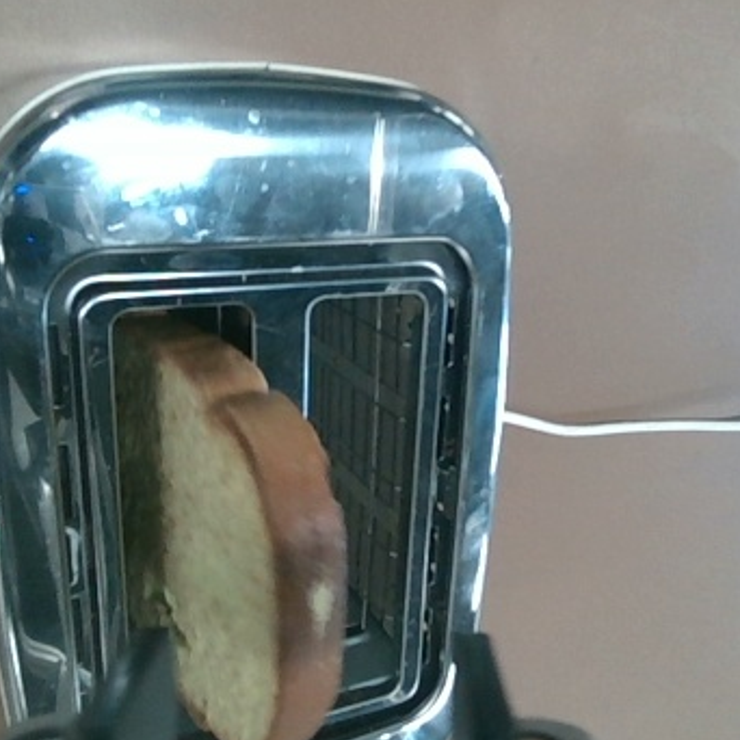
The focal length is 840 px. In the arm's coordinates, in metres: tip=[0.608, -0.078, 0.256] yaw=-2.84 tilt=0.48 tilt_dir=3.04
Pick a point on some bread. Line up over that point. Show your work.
Bread: at (230, 509)
Going straight down, the gripper lands at: (255, 583)
Gap right in the image ≈ -0.003 m
Gap up in the image ≈ 0.015 m
Image right, in the arm's axes = (cos(yaw), sin(yaw)) = (cos(-2.84), sin(-2.84)) = (-0.955, -0.297)
Image up, in the arm's axes = (-sin(yaw), cos(yaw)) = (0.297, -0.955)
Move = gap right × image right + gap up × image up = -0.003 × (-0.955, -0.297) + 0.015 × (0.297, -0.955) = (0.007, -0.013) m
New position = tip + move = (0.608, -0.078) + (0.007, -0.013) = (0.615, -0.091) m
Length of the move = √(0.007² + (-0.013)²) = 0.015 m
Lined up before the move (within 0.02 m)? 0.015 < 0.02, so yes
